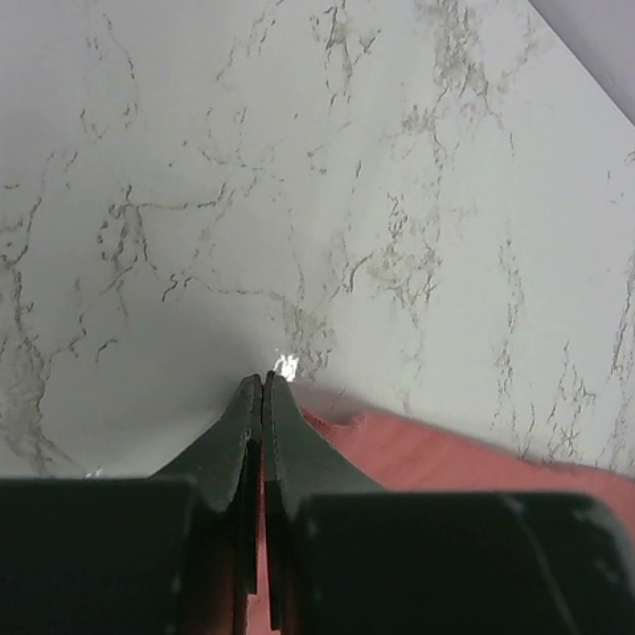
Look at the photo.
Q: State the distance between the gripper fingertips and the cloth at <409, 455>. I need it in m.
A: 0.078 metres
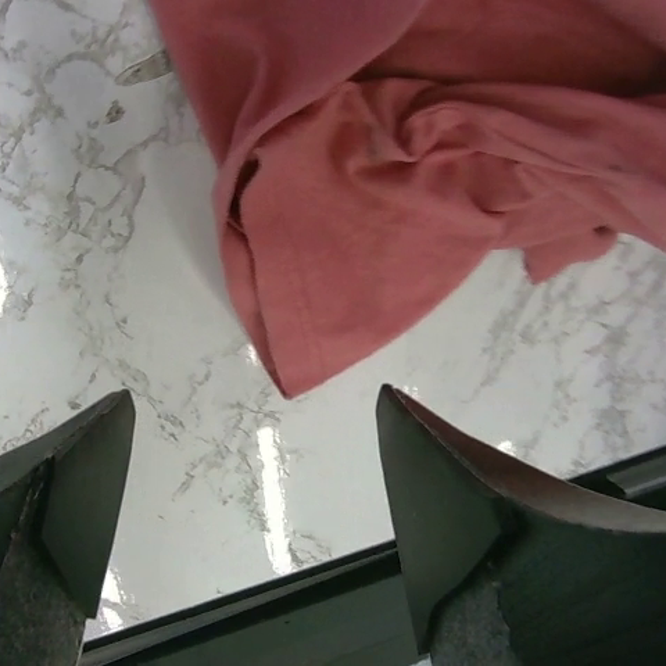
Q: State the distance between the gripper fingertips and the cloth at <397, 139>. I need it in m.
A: 0.121 metres
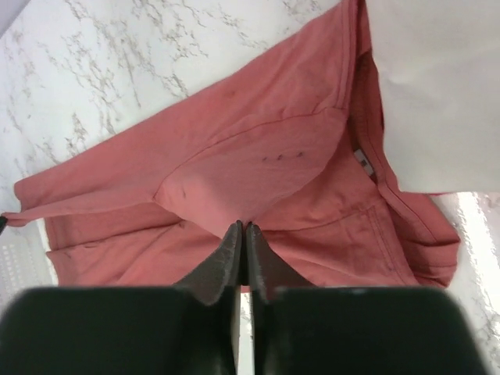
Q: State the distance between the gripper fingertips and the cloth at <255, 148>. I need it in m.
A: 0.170 metres
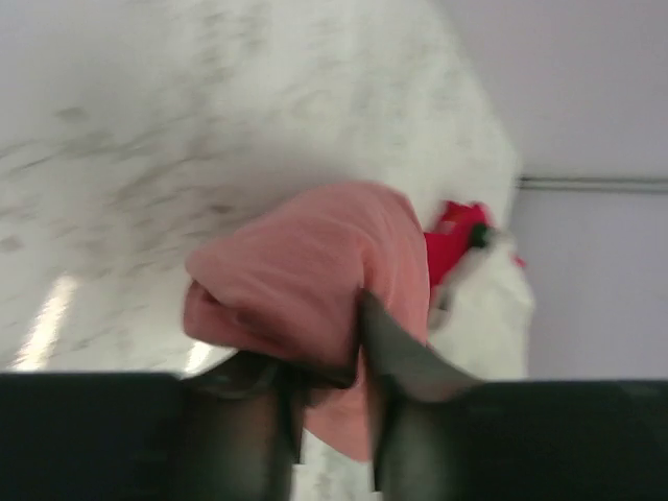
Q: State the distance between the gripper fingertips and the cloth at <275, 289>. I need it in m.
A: 0.041 metres
